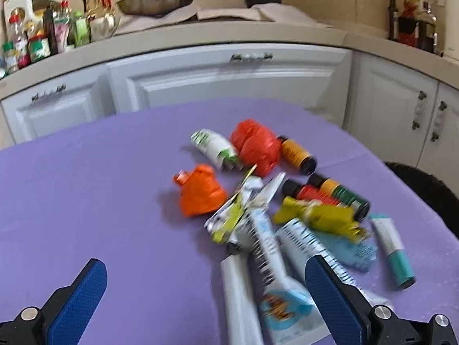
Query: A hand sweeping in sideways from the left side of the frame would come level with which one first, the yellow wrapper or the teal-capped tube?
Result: The yellow wrapper.
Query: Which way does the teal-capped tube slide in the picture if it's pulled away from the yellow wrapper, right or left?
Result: Right.
